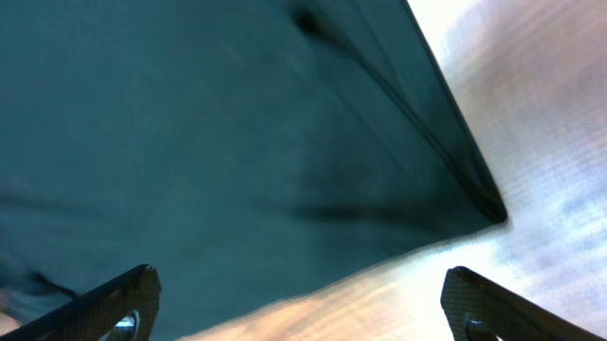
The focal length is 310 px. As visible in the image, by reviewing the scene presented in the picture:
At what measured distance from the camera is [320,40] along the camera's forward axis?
15.1 cm

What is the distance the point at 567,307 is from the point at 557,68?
4.58 inches

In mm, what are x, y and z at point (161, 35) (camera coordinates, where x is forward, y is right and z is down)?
(187, -85, -82)

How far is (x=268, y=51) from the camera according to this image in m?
0.164

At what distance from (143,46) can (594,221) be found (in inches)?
10.12

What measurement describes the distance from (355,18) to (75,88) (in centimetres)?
22.0

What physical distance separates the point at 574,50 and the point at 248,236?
0.198 metres

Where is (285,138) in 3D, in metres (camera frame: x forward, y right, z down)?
(0.179, -0.009, -0.018)

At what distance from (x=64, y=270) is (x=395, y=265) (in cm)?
38.3

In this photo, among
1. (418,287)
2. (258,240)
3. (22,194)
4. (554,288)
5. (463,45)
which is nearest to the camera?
(463,45)

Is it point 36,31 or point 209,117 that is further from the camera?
point 36,31

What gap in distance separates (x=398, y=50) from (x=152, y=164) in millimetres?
189

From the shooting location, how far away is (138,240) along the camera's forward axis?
0.897 ft

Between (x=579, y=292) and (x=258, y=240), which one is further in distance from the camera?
(x=258, y=240)

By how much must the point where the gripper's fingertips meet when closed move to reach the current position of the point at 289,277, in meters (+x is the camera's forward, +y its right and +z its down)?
(0.122, -0.008, 0.041)

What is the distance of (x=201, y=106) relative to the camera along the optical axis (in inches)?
7.64

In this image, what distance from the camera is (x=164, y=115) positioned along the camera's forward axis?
0.209 meters

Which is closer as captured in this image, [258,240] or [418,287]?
[418,287]

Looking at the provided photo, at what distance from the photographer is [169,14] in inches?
7.06

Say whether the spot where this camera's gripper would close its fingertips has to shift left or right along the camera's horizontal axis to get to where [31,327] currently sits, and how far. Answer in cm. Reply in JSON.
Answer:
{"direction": "left", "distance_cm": 5.1}

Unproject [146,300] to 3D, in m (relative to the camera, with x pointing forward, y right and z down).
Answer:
(0.088, -0.044, 0.038)

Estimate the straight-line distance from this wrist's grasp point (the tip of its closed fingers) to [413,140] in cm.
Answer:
9.3

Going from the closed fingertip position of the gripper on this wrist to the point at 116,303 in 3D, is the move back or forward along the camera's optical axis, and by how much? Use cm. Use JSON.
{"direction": "back", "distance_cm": 2.1}

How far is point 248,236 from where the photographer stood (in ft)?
0.717

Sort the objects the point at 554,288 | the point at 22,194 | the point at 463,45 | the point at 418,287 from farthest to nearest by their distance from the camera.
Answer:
the point at 22,194 > the point at 418,287 > the point at 554,288 > the point at 463,45

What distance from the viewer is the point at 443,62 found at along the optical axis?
0.134m

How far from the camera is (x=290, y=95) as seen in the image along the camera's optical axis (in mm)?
168
